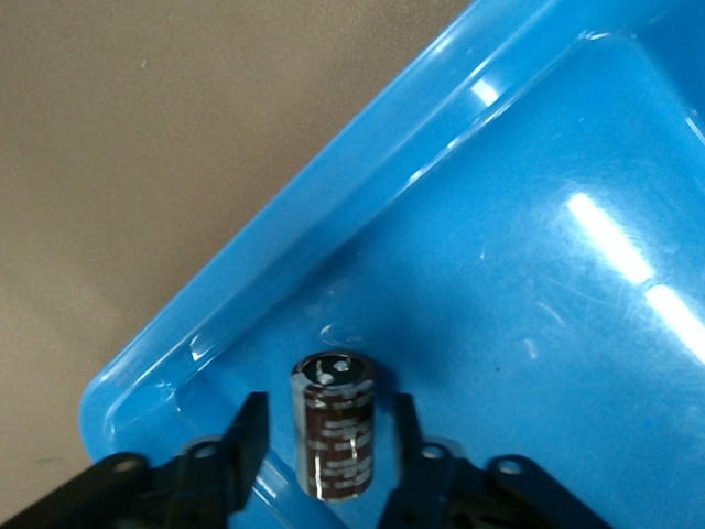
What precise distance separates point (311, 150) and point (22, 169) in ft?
0.403

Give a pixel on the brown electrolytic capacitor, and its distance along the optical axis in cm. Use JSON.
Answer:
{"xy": [336, 435], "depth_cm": 14.6}

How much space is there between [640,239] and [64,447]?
0.892 ft

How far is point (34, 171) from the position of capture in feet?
0.559

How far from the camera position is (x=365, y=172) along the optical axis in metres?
0.112

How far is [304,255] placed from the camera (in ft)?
0.489

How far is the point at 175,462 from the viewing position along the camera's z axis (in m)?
0.117

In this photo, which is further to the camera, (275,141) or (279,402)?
(279,402)

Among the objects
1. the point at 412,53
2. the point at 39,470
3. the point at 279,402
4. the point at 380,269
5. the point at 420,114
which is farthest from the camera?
the point at 39,470

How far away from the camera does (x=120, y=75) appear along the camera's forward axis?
0.494 ft

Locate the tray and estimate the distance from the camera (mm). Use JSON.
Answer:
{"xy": [529, 220], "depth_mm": 135}

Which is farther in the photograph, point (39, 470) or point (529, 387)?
point (39, 470)

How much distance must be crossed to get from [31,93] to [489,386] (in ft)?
0.666

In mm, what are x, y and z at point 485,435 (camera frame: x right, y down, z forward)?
(49, 63, 161)

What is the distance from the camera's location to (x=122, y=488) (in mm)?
101

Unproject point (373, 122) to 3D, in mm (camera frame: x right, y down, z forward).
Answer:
(5, -37, 107)

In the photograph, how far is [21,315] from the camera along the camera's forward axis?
0.196 m

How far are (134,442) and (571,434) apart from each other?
167 mm

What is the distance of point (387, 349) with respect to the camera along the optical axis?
0.520ft
